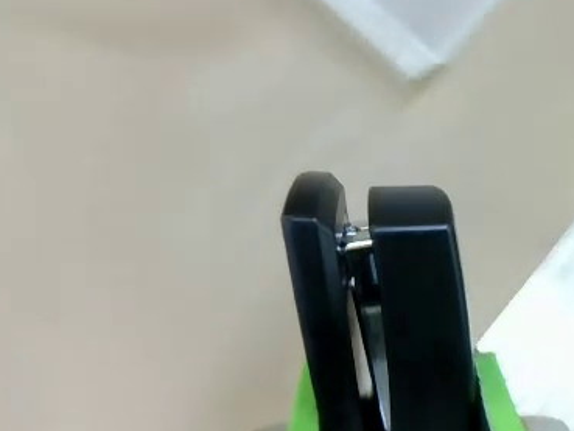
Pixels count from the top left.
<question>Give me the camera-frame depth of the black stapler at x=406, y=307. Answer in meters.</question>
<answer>0.120</answer>
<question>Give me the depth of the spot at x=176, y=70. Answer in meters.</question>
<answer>0.437</answer>
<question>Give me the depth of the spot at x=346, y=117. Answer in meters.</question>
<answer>0.438</answer>
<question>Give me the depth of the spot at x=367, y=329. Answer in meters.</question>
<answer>0.126</answer>
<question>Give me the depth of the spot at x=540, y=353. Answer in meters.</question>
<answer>0.563</answer>
